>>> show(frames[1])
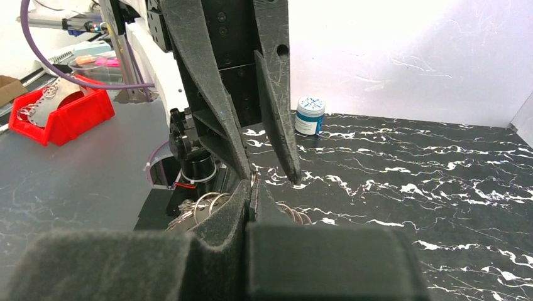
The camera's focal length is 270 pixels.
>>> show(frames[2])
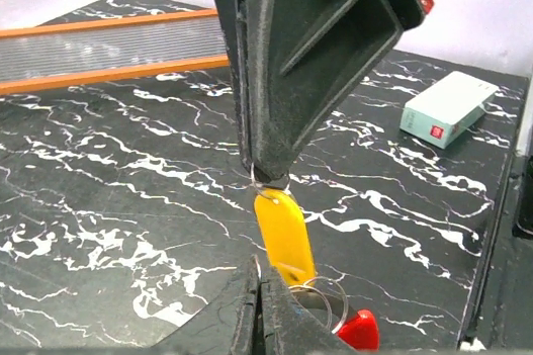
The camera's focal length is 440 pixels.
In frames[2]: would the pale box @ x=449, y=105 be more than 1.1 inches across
yes

